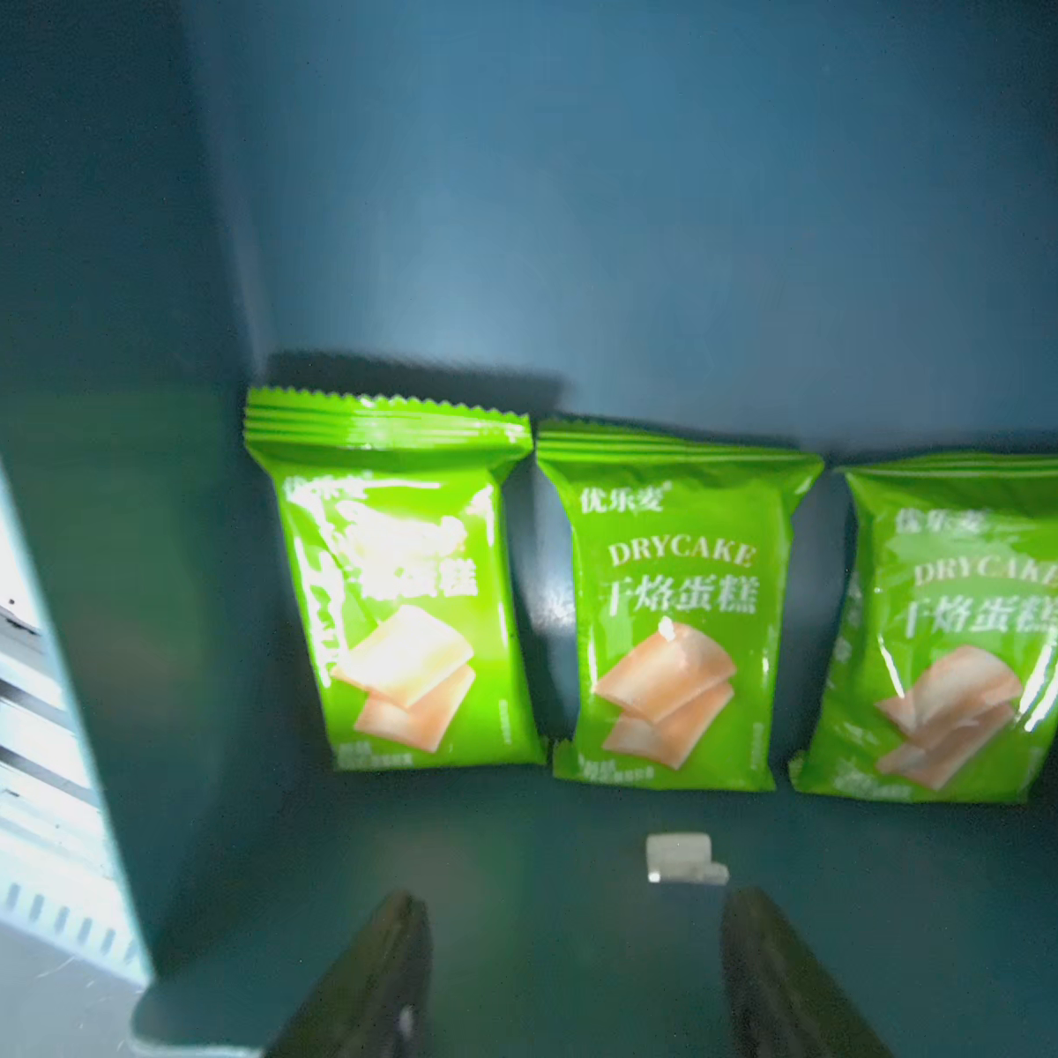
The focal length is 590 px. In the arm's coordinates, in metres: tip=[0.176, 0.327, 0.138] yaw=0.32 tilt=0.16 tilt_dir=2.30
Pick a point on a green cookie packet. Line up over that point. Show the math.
Green cookie packet: at (388, 472)
Spot straight below the gripper: (616, 654)
Error right in the image ≈ -0.059 m
Error up in the image ≈ 0.049 m
Image right, in the arm's axes = (cos(yaw), sin(yaw)) = (cos(0.32), sin(0.32)) = (0.949, 0.315)
Image up, in the arm's axes = (-sin(yaw), cos(yaw)) = (-0.315, 0.949)
Move = error right × image right + error up × image up = -0.059 × (0.949, 0.315) + 0.049 × (-0.315, 0.949) = (-0.071, 0.028) m
Target = tip + move = (0.176, 0.327) + (-0.071, 0.028) = (0.105, 0.355) m
Distance to move = √((-0.071)² + 0.028²) = 0.076 m
Lined up to begin with (within 0.02 m)? 0.076 ≥ 0.02, so no
